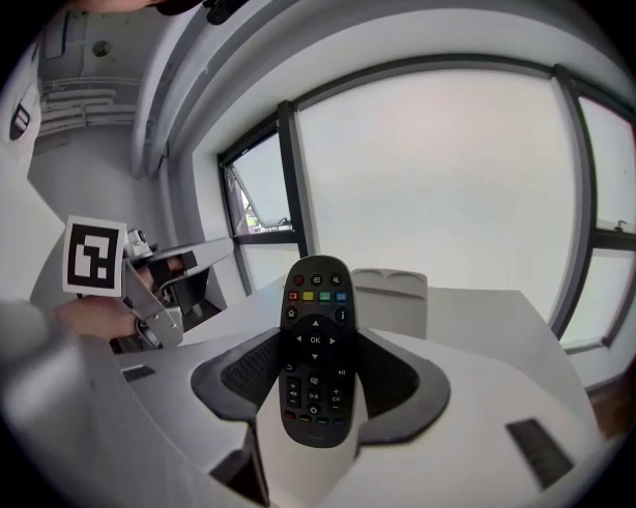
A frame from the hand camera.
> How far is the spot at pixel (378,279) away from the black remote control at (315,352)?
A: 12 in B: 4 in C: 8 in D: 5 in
A: 12 in
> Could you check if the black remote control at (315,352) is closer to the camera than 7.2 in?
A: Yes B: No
A: Yes
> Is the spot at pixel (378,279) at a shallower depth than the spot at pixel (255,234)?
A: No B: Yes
B: Yes
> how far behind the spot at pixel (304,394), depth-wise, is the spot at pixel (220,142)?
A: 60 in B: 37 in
B: 37 in
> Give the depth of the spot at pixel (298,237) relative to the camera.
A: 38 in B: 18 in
A: 38 in
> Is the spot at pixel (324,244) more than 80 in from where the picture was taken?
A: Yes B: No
B: No
